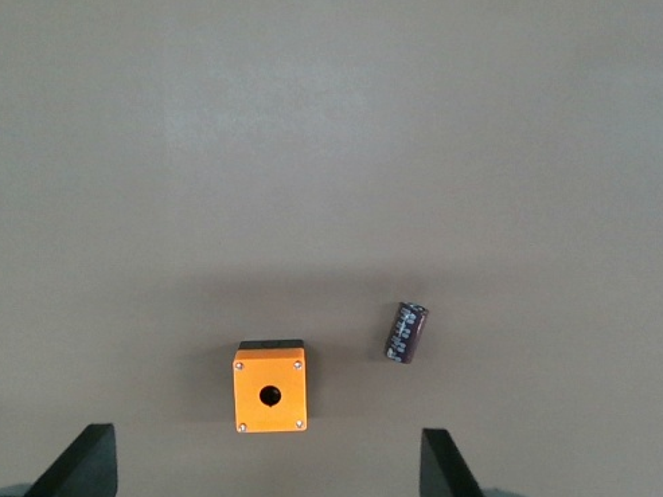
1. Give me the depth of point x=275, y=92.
approximately 53.6 centimeters
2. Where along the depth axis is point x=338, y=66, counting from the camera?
approximately 53.6 centimeters
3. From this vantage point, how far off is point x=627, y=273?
approximately 58.6 centimeters
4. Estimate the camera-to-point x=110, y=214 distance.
approximately 54.2 centimeters
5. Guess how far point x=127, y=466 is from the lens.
approximately 58.2 centimeters
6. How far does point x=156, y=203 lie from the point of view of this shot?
approximately 54.4 centimeters
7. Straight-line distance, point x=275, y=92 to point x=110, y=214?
approximately 21.6 centimeters
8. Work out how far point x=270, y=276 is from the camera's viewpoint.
approximately 56.2 centimeters
